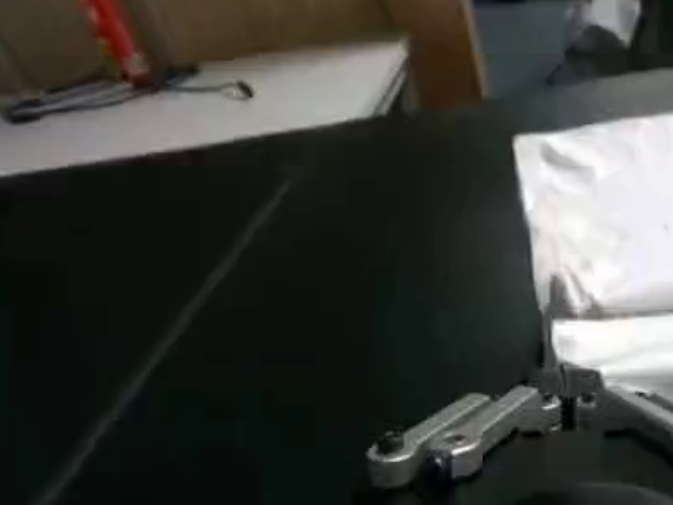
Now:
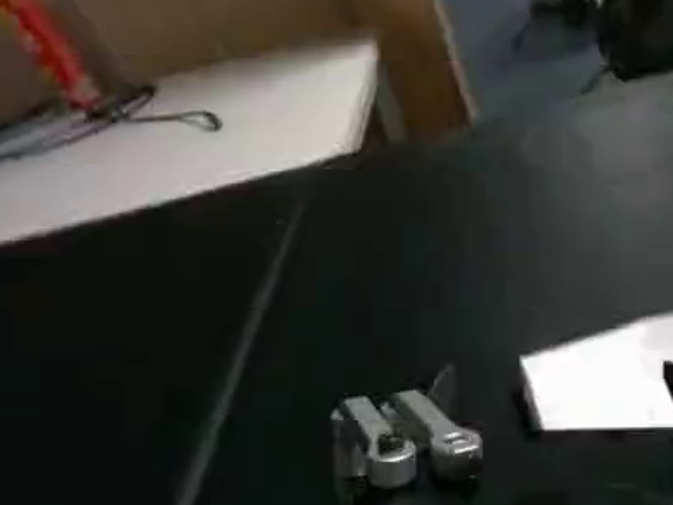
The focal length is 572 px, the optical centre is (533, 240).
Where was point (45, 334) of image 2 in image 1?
[63, 237]
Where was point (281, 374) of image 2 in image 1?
[270, 272]
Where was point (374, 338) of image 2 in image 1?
[360, 250]
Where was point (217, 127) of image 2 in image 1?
[249, 96]
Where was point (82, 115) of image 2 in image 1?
[129, 85]
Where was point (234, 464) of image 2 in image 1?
[214, 334]
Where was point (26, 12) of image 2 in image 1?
out of view
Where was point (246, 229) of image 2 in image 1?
[260, 169]
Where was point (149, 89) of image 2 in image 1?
[192, 69]
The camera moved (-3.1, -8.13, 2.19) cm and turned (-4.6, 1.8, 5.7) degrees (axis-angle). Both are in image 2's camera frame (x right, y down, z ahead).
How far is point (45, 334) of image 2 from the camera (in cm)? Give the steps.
In image 1: (63, 237)
Lens distortion: small
Without the rotation = (63, 237) rotated by (4.6, -1.8, -5.7) degrees = (32, 239)
Shift in y = 239 - 334 = -95 px
Pixels from centre = 239 - 240 = -1 px
Depth = (focal length * move down - pixels from centre * move ahead) / shift = (572 * (-8.13) - (-1) * 2.19) / (-95) = (-4650.36 - (-2.19)) / (-95) = -4648.17 / (-95) = 48.9 cm
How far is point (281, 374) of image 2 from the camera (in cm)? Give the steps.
In image 1: (270, 272)
Lens distortion: small
Without the rotation = (270, 272) rotated by (4.6, -1.8, -5.7) degrees = (251, 253)
Shift in y = 253 - 374 = -121 px
Pixels from centre = 253 - 240 = 13 px
Depth = (focal length * move down - pixels from centre * move ahead) / shift = (572 * (-8.13) - 13 * 2.19) / (-121) = (-4650.36 - 28.47) / (-121) = -4678.83 / (-121) = 38.7 cm
